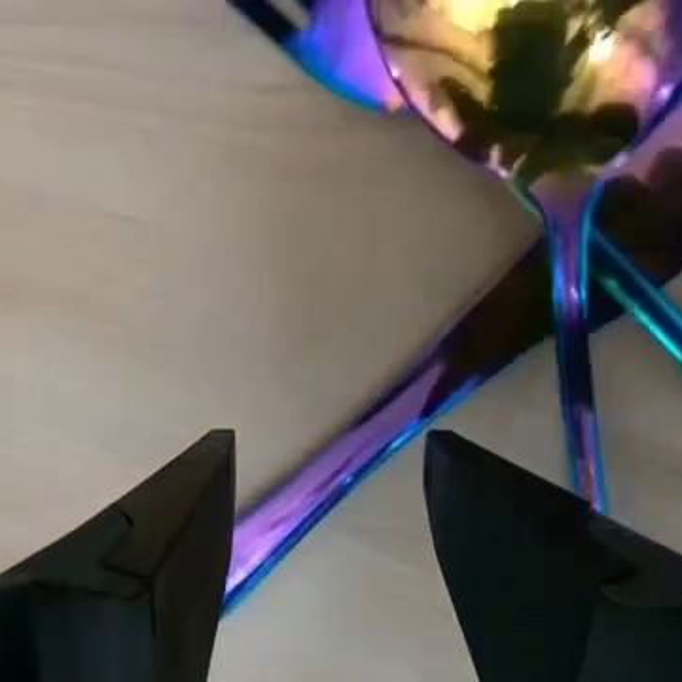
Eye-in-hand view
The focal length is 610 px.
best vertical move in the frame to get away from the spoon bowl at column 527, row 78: down
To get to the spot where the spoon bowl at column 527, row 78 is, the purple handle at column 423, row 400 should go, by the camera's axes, 0 in right, 2 in up and 1 in back.
